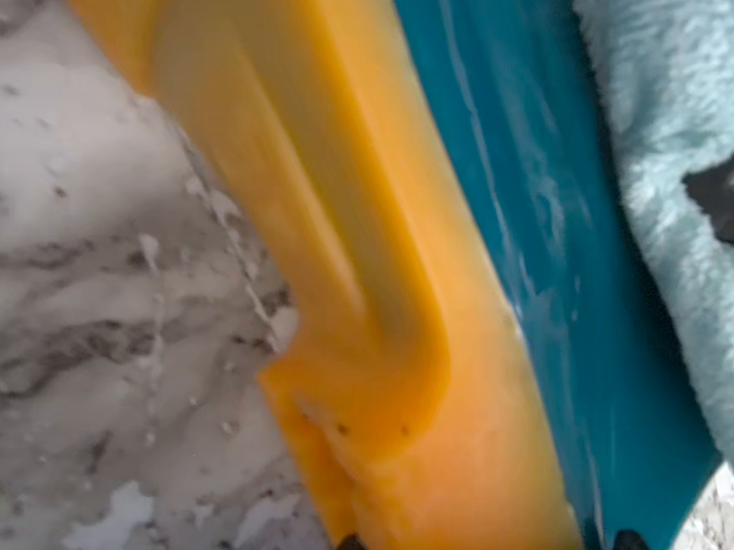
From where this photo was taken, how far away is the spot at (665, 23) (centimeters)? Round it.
9cm

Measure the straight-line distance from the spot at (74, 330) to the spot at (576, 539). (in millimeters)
103mm

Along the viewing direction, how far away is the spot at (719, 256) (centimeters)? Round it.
9cm

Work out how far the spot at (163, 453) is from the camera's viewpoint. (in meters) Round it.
0.12m

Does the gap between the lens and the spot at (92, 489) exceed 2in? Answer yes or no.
yes

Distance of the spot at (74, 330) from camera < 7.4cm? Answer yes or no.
no

